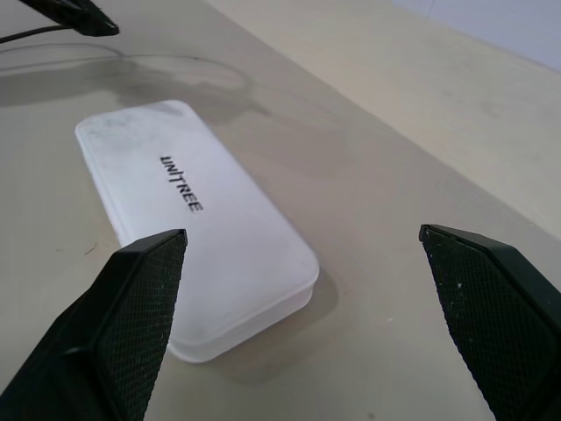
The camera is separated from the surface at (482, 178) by 297 millimetres.
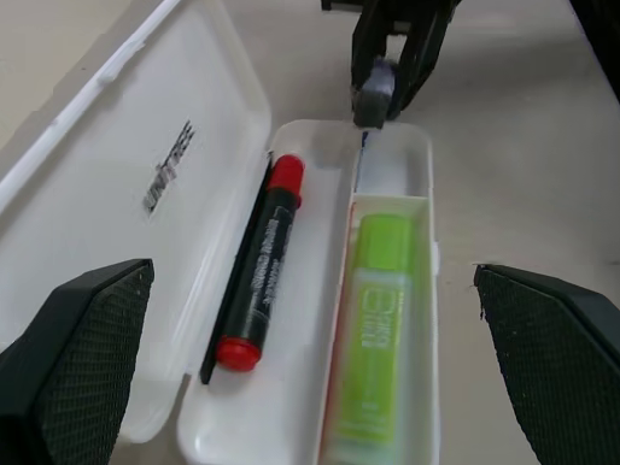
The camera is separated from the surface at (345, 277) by 207 millimetres.
